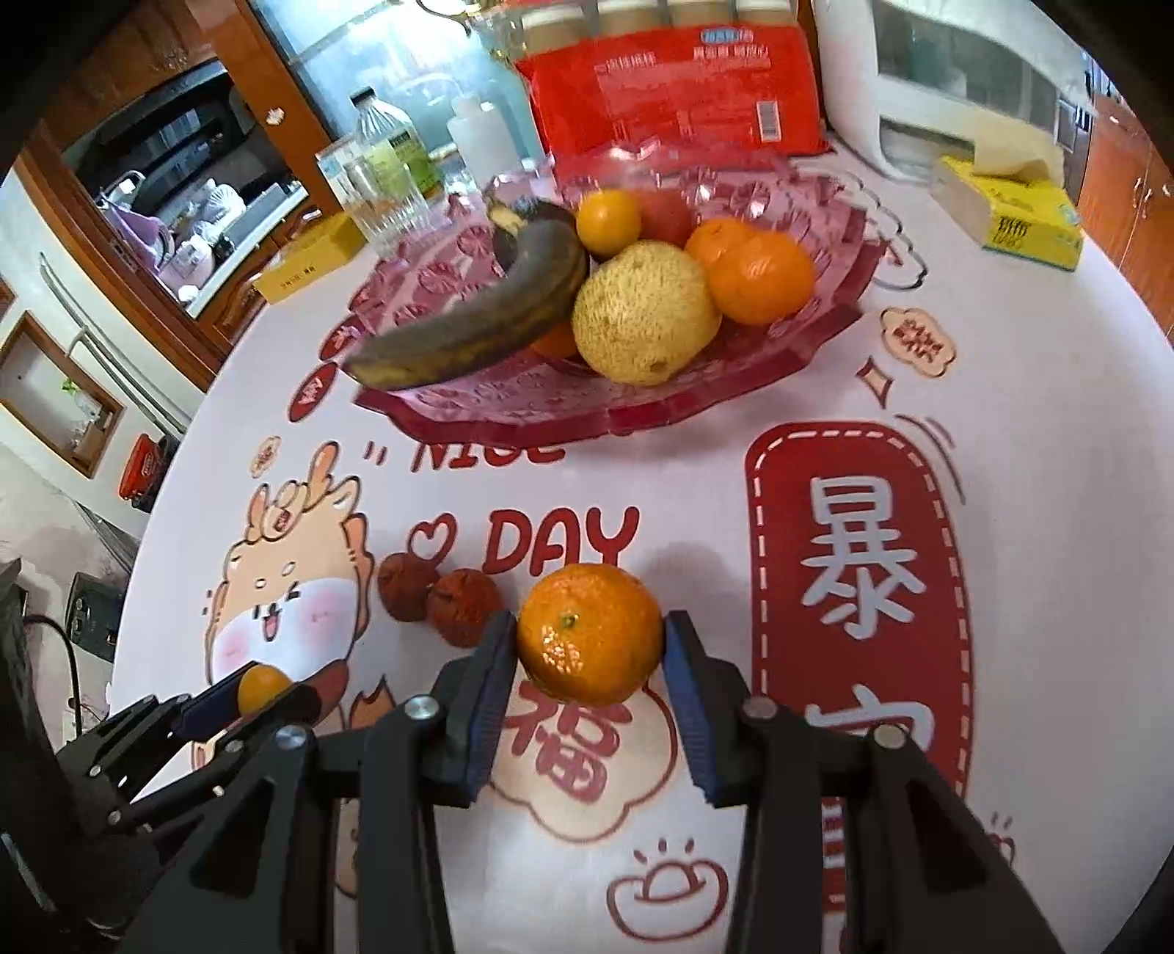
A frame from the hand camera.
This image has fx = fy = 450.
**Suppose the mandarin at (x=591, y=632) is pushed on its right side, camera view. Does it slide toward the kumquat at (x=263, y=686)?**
Yes.

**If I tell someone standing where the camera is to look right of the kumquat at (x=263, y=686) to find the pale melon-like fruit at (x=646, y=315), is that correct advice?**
Yes.

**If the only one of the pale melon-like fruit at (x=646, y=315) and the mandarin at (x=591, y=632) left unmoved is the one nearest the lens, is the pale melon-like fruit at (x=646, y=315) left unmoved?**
No.

